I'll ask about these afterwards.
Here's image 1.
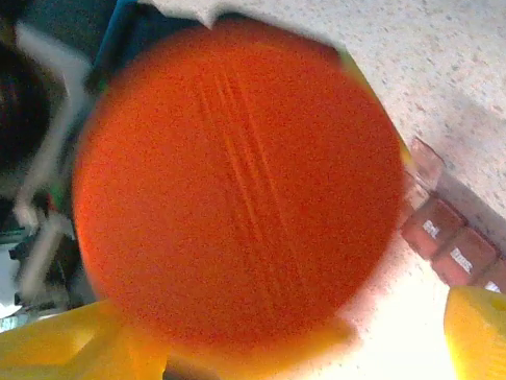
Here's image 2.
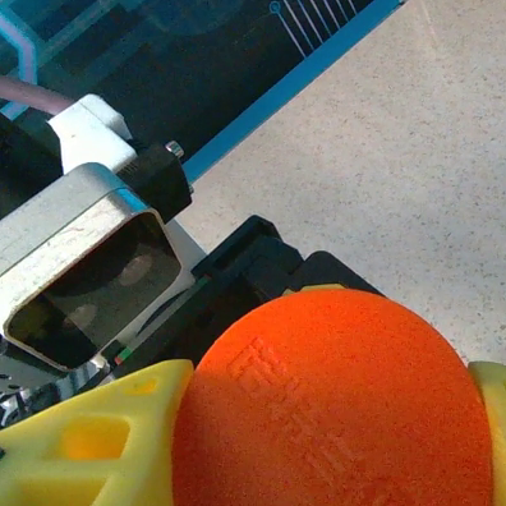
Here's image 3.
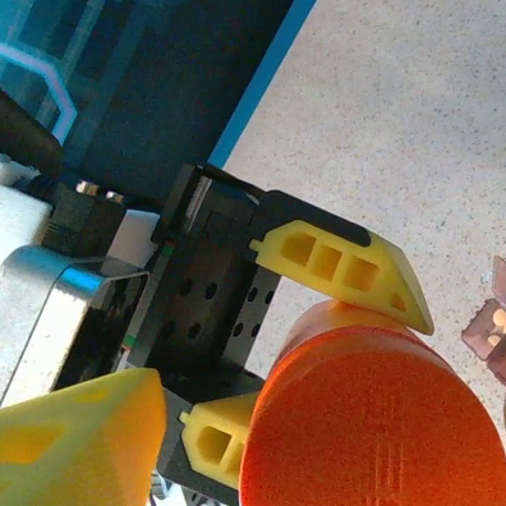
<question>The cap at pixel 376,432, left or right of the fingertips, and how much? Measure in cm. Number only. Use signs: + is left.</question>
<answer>-0.8</answer>
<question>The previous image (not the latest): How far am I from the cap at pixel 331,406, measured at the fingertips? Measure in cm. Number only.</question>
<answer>1.8</answer>
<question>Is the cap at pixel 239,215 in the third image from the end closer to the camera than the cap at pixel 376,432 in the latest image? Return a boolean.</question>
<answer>true</answer>
